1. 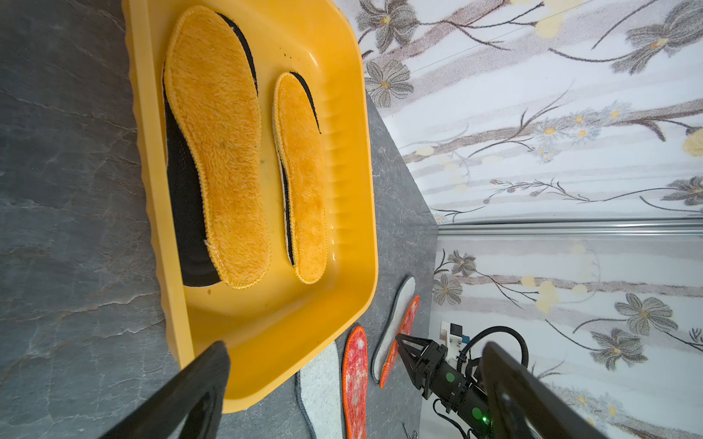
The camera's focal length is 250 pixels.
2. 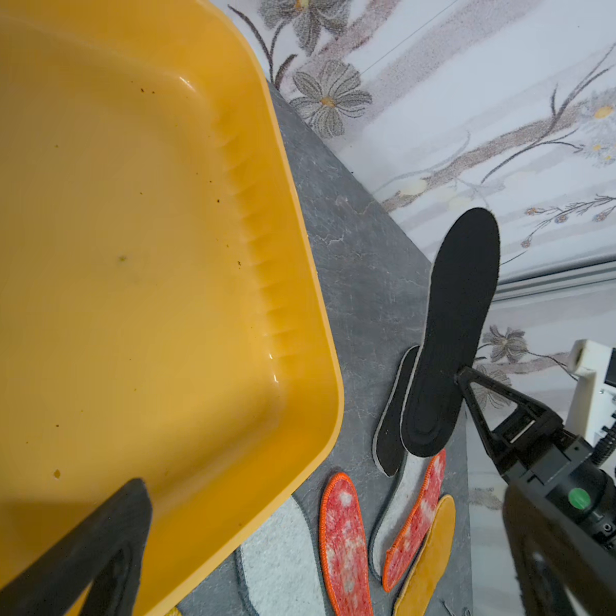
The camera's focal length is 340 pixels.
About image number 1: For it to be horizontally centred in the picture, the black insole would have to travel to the right.
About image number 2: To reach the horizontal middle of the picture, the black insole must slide left.
